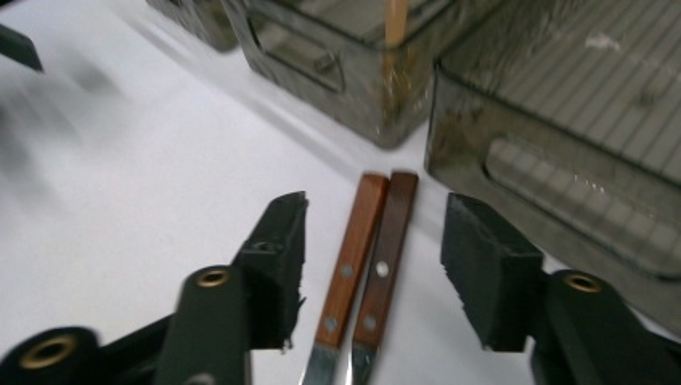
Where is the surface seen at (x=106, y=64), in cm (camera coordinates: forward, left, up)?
(31.8, 21.4, 11.7)

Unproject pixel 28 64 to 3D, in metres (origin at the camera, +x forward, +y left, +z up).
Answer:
(0.248, 0.223, 0.091)

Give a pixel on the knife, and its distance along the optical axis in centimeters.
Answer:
(346, 265), 17.7 centimeters

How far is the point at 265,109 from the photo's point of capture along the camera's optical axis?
25.5 cm

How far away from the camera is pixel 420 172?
0.685 ft

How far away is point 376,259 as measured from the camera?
0.176 meters

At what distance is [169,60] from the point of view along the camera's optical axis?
0.307 metres

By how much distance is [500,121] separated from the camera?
13.7cm

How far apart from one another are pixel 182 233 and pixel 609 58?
11.87 inches

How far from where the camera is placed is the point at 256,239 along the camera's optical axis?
0.075 metres

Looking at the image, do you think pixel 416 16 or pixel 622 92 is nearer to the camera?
pixel 622 92

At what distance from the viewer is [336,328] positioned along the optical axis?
163 mm

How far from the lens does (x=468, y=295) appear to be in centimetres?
8.4

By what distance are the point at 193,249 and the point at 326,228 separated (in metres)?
0.080

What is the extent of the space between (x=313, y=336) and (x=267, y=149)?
124mm

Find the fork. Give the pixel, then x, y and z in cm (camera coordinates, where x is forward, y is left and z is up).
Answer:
(384,268), at (17.3, -2.2, -3.8)

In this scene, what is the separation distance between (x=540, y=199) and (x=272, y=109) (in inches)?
7.20

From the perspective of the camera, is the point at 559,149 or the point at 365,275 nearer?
the point at 559,149

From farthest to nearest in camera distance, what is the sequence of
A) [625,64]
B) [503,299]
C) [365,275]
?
1. [625,64]
2. [365,275]
3. [503,299]
